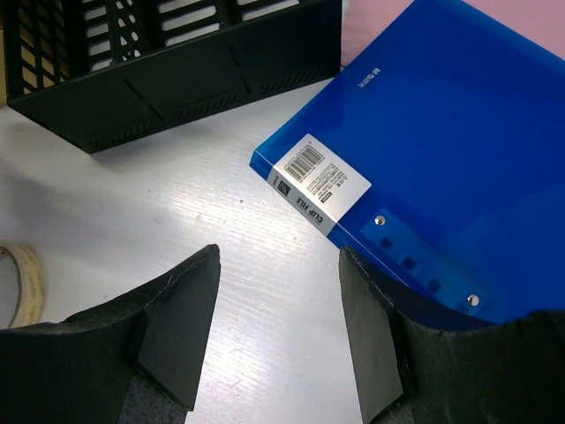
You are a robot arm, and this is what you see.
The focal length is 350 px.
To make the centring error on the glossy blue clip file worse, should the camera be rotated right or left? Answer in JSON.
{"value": "left"}
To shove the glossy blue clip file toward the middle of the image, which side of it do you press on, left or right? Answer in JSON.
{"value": "right"}
